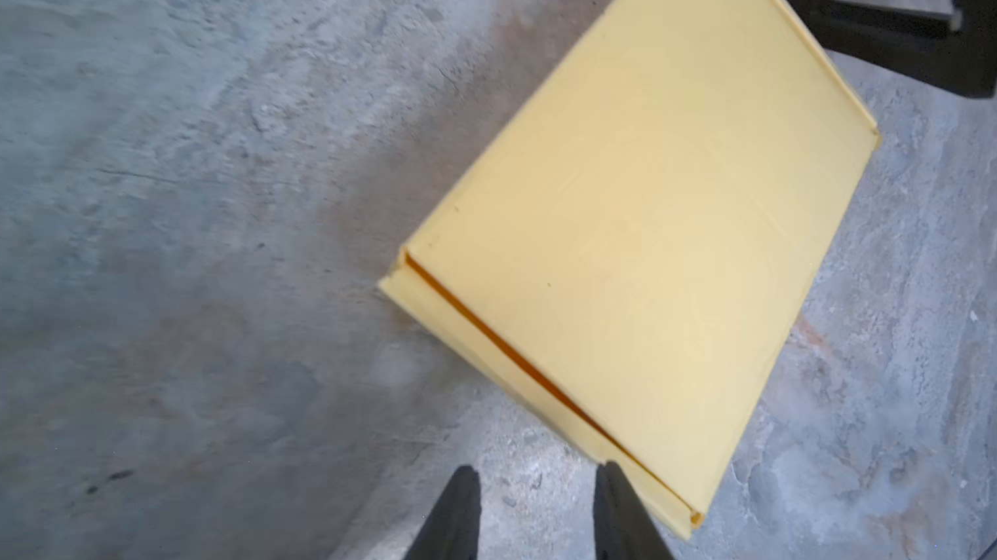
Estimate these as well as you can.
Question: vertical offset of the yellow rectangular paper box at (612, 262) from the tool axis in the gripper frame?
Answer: It's 2.6 cm up in the gripper's frame.

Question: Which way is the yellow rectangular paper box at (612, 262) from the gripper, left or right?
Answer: Right!

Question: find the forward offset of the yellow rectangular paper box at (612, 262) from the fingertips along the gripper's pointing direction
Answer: 4.4 cm more.

